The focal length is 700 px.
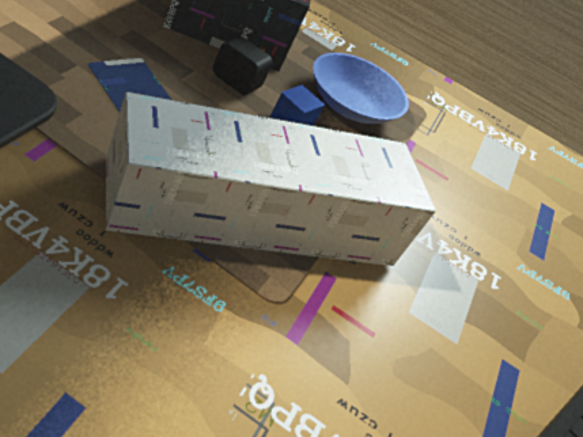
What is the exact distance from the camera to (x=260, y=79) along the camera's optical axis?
0.62 meters

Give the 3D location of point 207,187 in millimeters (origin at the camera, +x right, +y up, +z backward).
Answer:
(-55, 20, -450)

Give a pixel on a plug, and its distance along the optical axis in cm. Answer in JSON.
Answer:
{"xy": [242, 65], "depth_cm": 61.3}

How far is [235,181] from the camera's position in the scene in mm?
450

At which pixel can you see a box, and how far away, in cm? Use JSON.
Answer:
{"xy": [260, 183], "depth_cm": 45.7}

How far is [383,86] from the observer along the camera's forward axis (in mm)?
705

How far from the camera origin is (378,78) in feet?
2.32

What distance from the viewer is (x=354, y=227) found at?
508 millimetres

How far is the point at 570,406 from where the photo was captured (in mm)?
512

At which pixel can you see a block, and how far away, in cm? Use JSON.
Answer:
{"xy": [298, 106], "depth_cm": 60.0}

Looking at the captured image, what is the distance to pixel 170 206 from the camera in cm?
45.7

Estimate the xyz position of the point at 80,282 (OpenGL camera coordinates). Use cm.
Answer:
(-13.2, -4.0, -43.1)

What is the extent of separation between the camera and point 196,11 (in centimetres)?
64.2

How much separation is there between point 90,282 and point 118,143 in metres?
0.10
